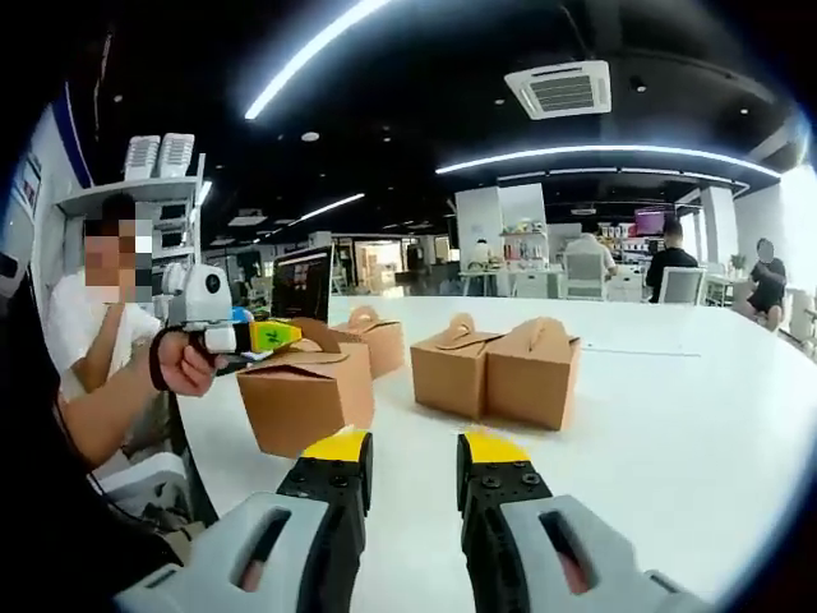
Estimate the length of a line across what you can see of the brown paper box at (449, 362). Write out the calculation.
Real span ≈ 12.7 cm
Opposite edges: (438, 409), (462, 314)
Apparent span = √((462 - 438)² + (409 - 314)²) = 98 px
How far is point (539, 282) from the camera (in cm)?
298.4
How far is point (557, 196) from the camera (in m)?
4.689
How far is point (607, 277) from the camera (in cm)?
226.8
